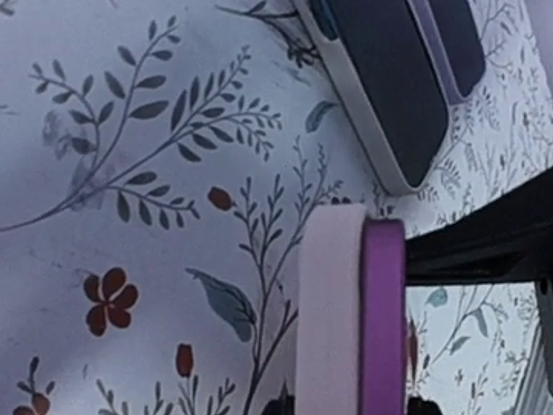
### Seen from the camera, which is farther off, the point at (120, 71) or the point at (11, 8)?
the point at (120, 71)

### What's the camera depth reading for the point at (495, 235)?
around 145 mm

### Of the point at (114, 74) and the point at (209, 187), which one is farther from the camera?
the point at (209, 187)

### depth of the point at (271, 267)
around 173 mm

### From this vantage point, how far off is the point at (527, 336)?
around 382 mm

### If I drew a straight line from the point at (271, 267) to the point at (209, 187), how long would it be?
around 36 mm

